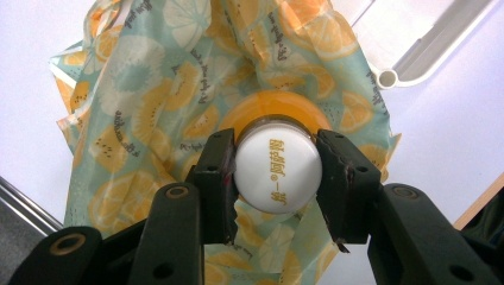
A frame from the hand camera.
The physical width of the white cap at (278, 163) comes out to 30 millimetres.
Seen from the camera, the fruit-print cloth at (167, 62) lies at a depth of 151 millimetres.
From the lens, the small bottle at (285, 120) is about 98 millimetres away.
